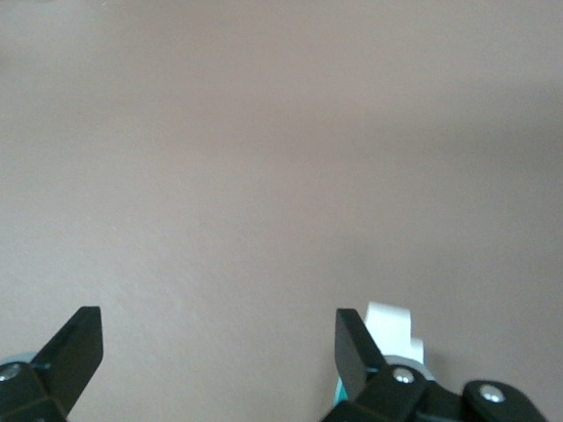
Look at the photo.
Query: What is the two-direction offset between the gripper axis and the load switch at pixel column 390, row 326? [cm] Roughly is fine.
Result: 10cm right, 3cm down
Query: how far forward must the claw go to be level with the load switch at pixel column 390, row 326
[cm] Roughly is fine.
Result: About 7cm
